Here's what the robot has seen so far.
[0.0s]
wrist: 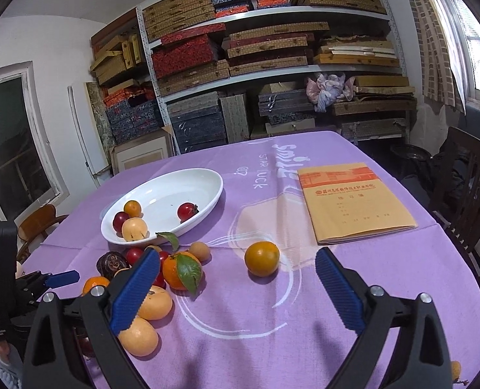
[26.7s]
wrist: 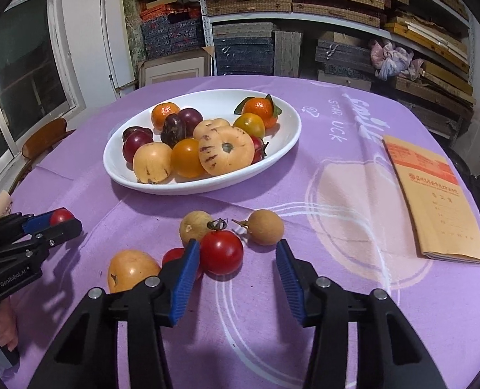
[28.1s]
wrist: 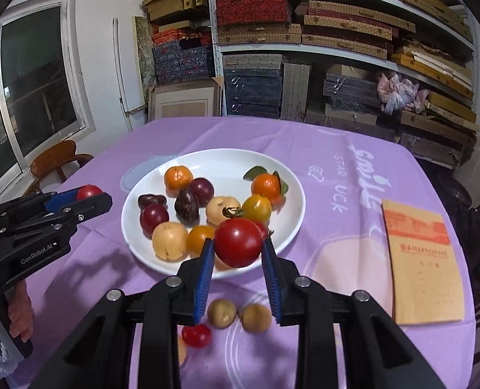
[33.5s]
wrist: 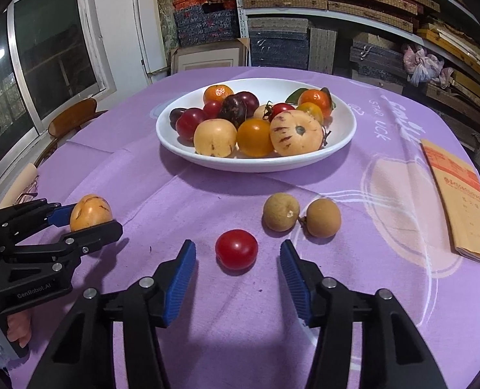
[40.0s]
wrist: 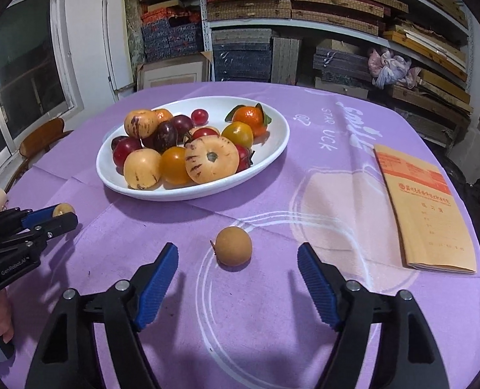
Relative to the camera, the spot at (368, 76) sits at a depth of 0.854 meters.
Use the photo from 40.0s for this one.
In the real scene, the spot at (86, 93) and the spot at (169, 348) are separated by 1.536 meters, point to point.
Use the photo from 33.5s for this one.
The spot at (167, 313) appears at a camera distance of 0.062 meters.
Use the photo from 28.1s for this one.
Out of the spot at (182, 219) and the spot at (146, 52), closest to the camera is the spot at (182, 219).
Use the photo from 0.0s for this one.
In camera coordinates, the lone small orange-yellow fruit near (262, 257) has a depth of 0.192 meters.
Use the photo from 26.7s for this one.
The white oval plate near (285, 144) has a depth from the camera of 0.182 meters.
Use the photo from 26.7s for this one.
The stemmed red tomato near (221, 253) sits 0.119 meters from the camera.
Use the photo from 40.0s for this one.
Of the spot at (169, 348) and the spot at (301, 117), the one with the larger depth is the spot at (301, 117).
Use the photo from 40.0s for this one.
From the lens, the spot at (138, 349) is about 0.039 meters away.
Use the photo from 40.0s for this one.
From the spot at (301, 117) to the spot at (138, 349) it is 0.382 meters.
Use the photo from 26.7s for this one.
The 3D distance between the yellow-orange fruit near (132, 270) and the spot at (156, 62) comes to 1.567 meters.
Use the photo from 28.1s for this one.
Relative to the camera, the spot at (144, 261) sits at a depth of 0.183 meters.
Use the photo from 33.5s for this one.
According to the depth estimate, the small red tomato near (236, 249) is 0.119 meters from the camera.
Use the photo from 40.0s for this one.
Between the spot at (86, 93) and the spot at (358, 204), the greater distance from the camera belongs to the spot at (86, 93).
